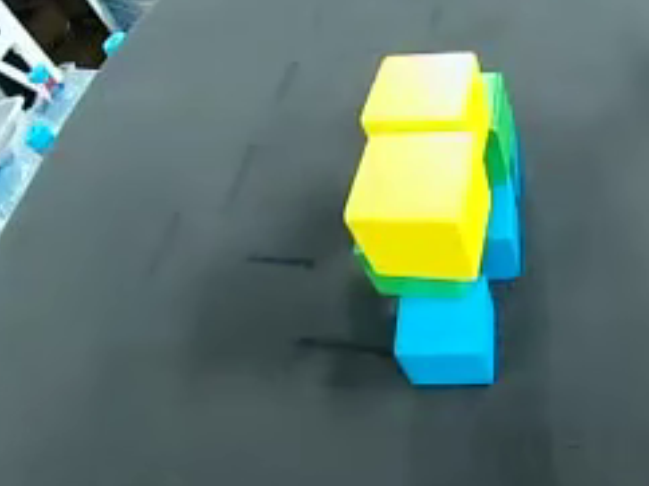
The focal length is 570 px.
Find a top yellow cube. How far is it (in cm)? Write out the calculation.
Pixel: (425, 95)
Edges: (368, 93), (484, 93)
Size in pixels = 484 - 368 = 116 px
True size ≈ 3.4 cm
Distance from the camera = focal length × true size / size in pixels = 570 × 3.4 / 116 = 16.7 cm
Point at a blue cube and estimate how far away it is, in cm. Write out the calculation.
Pixel: (443, 345)
Edges: (398, 332), (494, 332)
Size in pixels = 494 - 398 = 96 px
True size ≈ 3.2 cm
Distance from the camera = focal length × true size / size in pixels = 570 × 3.2 / 96 = 19.0 cm
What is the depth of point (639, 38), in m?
0.27
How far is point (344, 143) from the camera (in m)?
0.28
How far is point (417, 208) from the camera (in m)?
0.14
